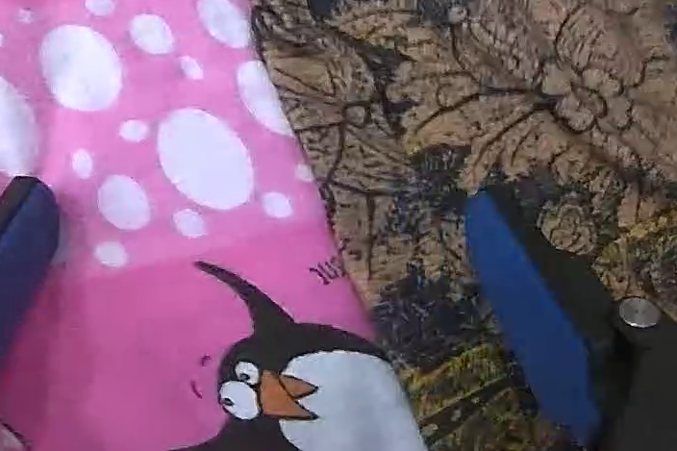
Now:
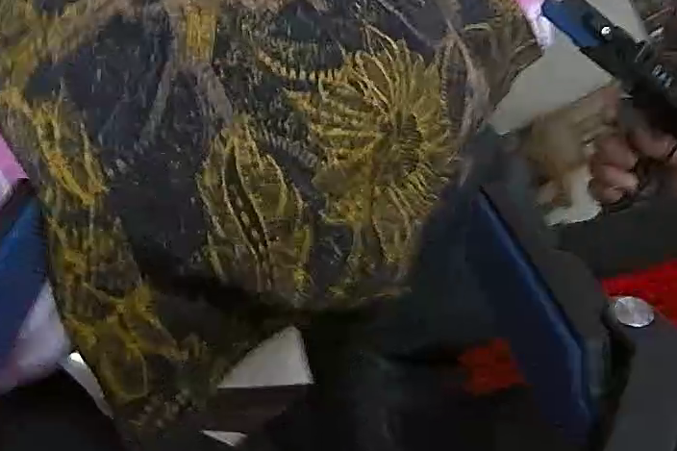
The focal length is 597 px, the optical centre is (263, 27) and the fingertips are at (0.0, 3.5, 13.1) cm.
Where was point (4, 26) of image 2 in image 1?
[489, 441]
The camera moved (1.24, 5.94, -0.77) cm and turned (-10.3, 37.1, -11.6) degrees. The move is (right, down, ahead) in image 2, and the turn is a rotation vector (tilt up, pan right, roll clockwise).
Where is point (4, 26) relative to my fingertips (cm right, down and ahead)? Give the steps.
Match in image 1: (489, 441)
Lens distortion: too large to triangulate
Depth ~ 11.2 cm
Right of the camera ~ -5.2 cm
Down from the camera ~ 0.0 cm
Offset = (right, down, depth) - fingertips = (-5.2, 0.0, 11.2) - (0.0, 3.5, 13.1) = (-5.2, -3.5, -1.9) cm
Is that point where the fingertips would close? no
